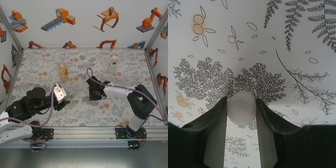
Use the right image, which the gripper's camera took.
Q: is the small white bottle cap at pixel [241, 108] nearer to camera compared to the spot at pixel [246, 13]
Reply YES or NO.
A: NO
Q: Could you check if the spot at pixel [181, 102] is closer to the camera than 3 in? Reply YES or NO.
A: NO
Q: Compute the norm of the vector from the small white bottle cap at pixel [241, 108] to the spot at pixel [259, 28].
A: approximately 3.0 in
